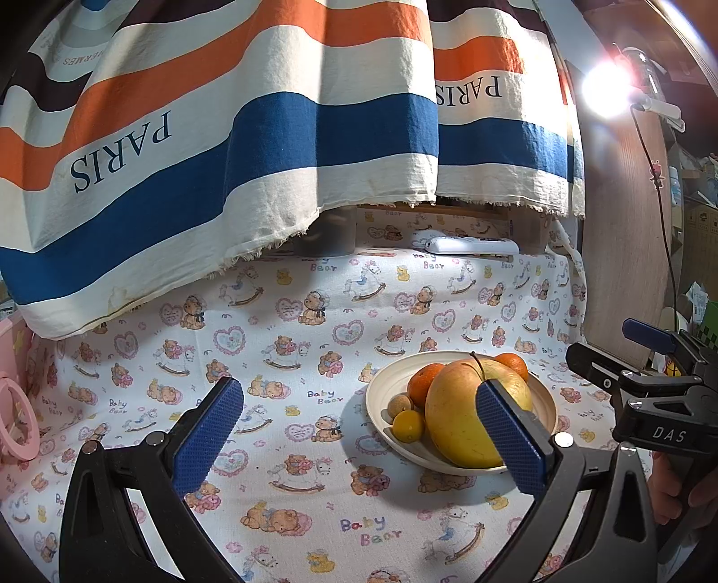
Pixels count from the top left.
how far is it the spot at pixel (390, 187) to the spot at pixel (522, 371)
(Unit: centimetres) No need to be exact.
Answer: 23 centimetres
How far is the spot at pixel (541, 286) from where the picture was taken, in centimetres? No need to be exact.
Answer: 40 centimetres
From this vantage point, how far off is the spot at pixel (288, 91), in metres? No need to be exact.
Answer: 0.16 metres
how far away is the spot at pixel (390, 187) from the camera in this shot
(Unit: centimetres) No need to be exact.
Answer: 24 centimetres
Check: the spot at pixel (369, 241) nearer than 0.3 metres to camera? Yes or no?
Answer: No
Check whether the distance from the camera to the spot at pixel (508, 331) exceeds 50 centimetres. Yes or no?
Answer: No
